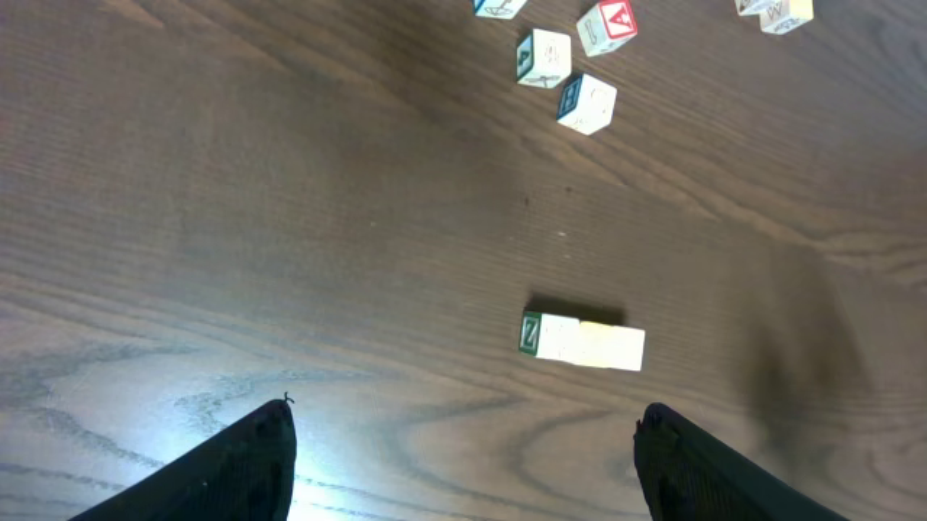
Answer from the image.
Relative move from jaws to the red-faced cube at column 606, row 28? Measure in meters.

Right: 0.106 meters, up: 0.075 meters, forward: 0.328 meters.

